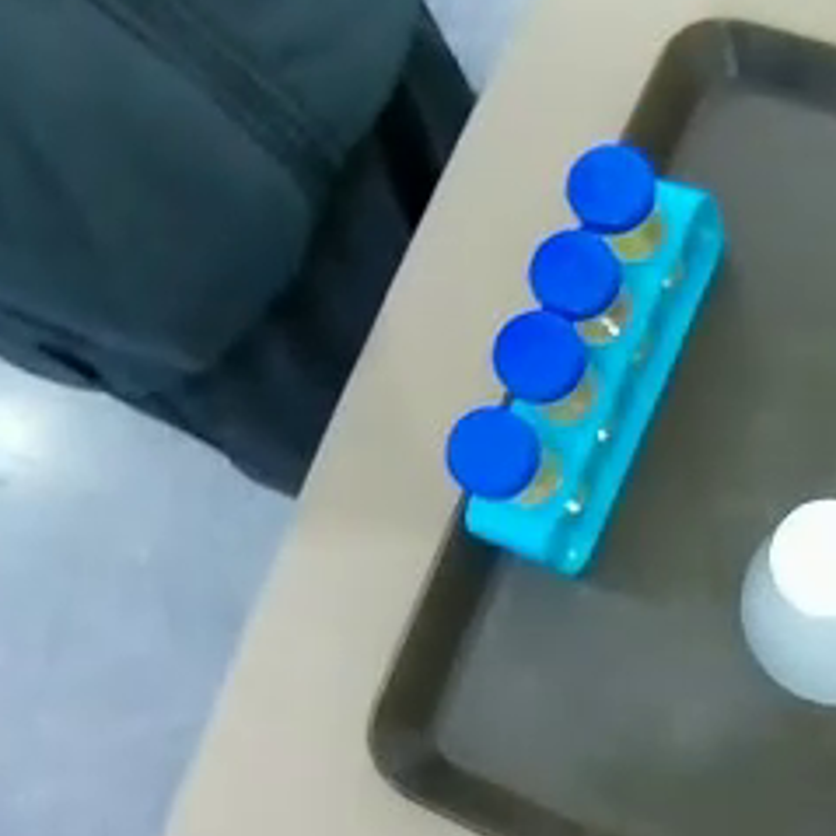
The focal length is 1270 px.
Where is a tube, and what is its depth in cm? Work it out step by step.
Position in the image: (578, 365)
Opposite edges: (523, 400), (573, 328)
Size in pixels = sqrt((573 - 523)^2 + (400 - 328)^2) = 88 px
Physical size ≈ 3.3 cm
Distance from the camera = focal length * physical size / size in pixels = 1270 * 3.3 / 88 = 47.6 cm
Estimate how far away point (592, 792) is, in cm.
55.3
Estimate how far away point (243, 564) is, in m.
1.621
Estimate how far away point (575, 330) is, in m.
0.465
